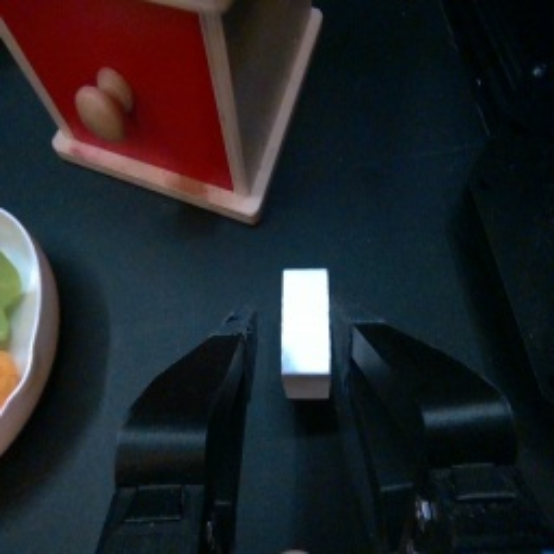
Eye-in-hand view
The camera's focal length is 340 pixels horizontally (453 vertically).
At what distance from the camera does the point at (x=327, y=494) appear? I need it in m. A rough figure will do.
0.16 m

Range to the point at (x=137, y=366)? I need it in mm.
186 mm

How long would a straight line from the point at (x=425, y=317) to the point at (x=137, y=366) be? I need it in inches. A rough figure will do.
6 in

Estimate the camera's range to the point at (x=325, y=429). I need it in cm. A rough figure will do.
17 cm

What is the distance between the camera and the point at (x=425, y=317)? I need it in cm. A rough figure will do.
18 cm

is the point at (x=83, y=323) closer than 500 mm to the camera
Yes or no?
Yes

